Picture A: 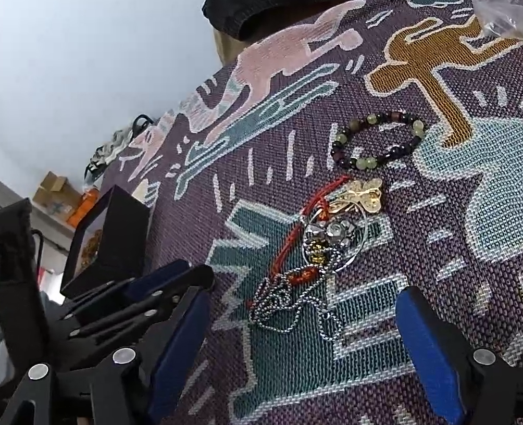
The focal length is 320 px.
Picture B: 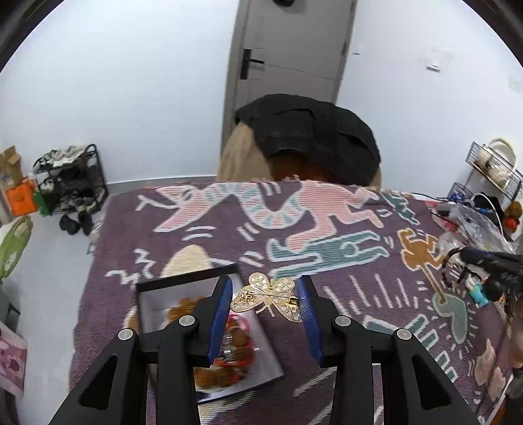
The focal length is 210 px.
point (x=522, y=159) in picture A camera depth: 5.7 in.
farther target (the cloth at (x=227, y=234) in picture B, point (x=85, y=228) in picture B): Point (x=85, y=228) in picture B.
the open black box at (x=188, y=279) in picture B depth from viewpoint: 7.2 in.
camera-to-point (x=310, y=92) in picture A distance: 12.7 in.
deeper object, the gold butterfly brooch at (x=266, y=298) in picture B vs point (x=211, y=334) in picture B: The gold butterfly brooch at (x=266, y=298) in picture B.
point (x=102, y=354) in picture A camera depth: 5.4 in.
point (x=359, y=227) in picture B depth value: 14.6 in.
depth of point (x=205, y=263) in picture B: 10.3 in.
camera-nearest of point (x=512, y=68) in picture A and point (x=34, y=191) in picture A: Point (x=512, y=68) in picture A.
